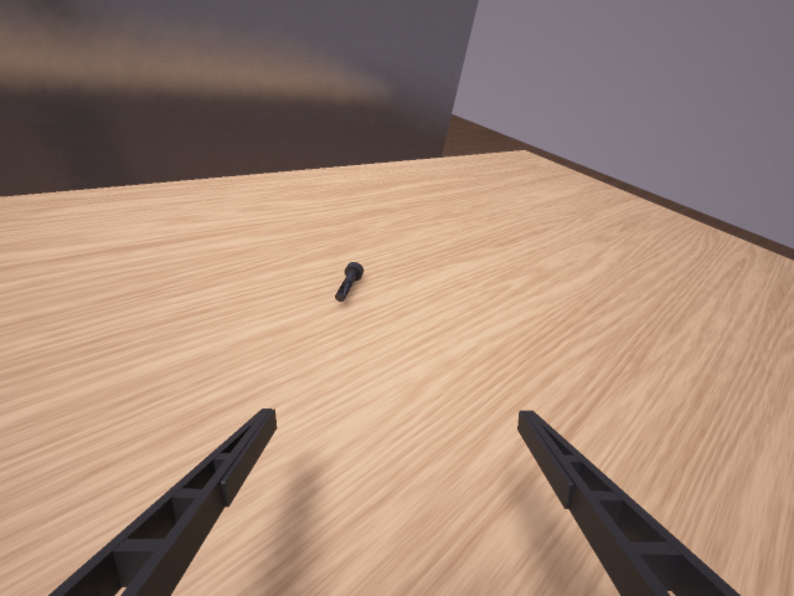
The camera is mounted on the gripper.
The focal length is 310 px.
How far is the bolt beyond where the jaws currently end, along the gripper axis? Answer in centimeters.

14.1

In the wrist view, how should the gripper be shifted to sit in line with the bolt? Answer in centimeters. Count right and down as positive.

-3.7, -3.9

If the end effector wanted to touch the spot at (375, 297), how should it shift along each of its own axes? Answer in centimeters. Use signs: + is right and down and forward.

-1.8, -2.0, +13.7

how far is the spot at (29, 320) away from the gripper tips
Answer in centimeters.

23.5

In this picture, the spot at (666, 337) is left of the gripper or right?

right

